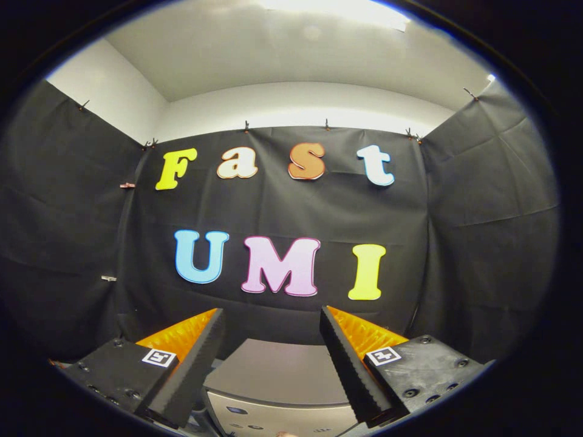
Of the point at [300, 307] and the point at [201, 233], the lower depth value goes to the point at [300, 307].
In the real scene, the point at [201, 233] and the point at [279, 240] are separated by 41.3 cm, point to point.
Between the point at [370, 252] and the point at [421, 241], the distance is 29.4 cm.
